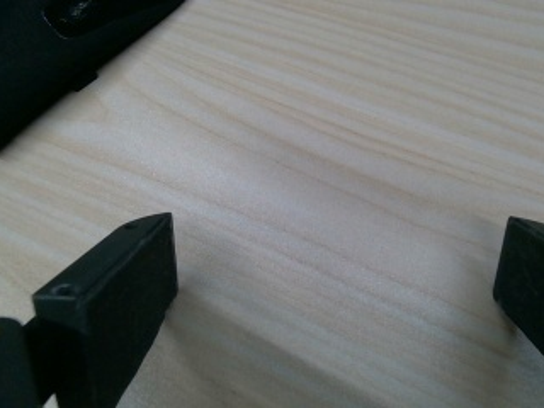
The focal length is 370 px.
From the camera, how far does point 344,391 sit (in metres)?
0.09

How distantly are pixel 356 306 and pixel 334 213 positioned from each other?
0.03 meters

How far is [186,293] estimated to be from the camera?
10.3cm

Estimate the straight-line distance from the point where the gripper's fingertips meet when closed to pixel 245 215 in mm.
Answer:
25

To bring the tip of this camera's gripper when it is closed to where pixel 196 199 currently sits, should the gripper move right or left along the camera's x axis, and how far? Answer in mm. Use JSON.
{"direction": "left", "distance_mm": 40}

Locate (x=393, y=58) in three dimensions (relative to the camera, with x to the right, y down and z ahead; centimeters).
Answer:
(4.8, -5.7, 14.1)

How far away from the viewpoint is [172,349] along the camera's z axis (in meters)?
0.10

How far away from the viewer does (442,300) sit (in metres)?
0.10

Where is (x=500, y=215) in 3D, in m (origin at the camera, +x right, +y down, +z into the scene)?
(0.070, 0.003, 0.108)

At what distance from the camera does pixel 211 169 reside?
12.2 cm

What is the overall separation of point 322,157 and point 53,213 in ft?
0.28

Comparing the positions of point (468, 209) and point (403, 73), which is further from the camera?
point (403, 73)

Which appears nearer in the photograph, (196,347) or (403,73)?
(196,347)

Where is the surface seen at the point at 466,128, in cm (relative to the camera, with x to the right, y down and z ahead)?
(6.8, -2.6, 12.4)

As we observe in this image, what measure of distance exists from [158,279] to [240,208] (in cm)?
4.1

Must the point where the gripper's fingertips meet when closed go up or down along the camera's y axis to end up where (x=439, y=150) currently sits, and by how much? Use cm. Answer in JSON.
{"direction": "up", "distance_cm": 2.4}

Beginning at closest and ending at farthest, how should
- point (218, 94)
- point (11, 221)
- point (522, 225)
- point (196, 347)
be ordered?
point (522, 225) → point (196, 347) → point (11, 221) → point (218, 94)

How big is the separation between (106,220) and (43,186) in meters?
0.03

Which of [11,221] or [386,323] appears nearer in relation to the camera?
[386,323]

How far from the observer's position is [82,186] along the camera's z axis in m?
0.12

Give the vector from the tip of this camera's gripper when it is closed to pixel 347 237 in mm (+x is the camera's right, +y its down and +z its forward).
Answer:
(5, 3, -3)

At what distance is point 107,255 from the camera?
2.65 inches

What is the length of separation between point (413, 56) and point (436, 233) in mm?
75

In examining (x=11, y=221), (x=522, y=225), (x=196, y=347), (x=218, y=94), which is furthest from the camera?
(x=218, y=94)

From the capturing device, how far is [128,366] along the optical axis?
0.221 ft

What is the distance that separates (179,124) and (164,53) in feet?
0.12

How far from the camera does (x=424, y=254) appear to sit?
0.10 m
